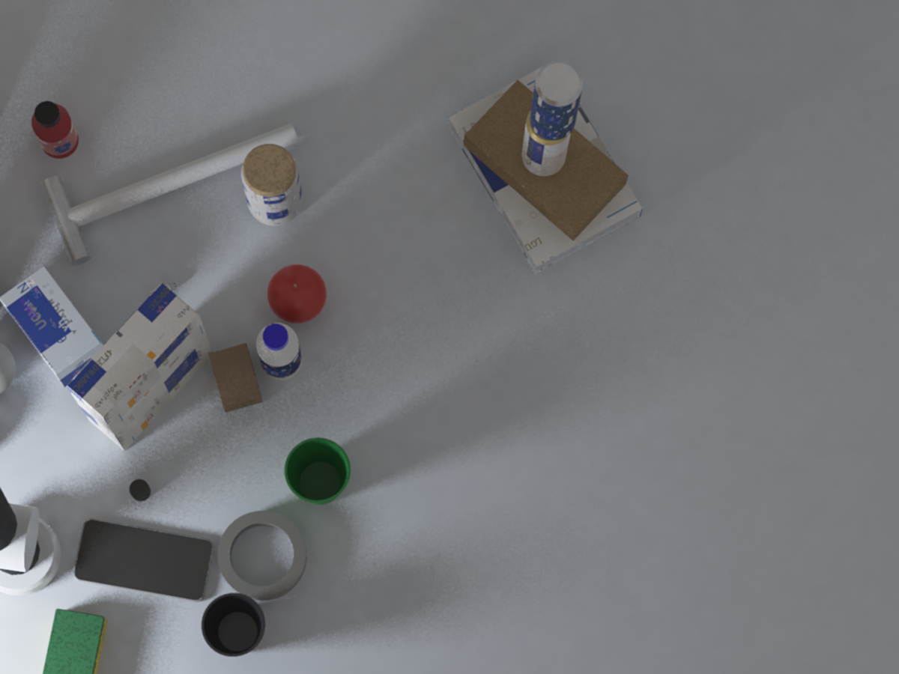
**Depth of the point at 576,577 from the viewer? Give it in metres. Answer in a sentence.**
From the viewpoint of this photo, the point at 576,577 is 2.97 m away.

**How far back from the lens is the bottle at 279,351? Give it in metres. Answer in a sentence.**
Measured from the camera, the bottle at 279,351 is 2.91 m away.

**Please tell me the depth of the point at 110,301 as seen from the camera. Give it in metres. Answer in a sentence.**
The distance from the camera to the point at 110,301 is 3.04 m.

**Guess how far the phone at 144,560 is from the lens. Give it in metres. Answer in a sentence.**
In camera coordinates, the phone at 144,560 has a depth of 2.96 m.

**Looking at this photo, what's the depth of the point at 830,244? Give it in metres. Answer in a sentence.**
Seen from the camera, the point at 830,244 lies at a depth of 3.06 m.

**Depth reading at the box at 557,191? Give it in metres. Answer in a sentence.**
In this image, the depth of the box at 557,191 is roughly 2.99 m.

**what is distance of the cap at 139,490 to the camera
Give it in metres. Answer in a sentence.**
The camera sees the cap at 139,490 at a depth of 2.96 m.

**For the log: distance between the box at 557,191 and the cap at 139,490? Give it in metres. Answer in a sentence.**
The 3D distance between the box at 557,191 and the cap at 139,490 comes to 0.62 m.

